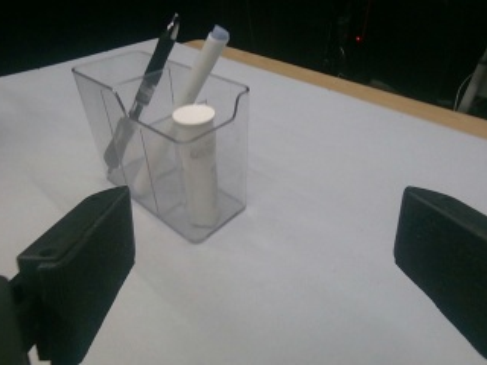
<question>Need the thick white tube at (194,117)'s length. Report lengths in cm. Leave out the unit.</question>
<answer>8.2</answer>
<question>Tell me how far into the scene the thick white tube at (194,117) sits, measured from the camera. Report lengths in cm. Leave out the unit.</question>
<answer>20.3</answer>
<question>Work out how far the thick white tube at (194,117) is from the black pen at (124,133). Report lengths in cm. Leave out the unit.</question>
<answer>5.9</answer>
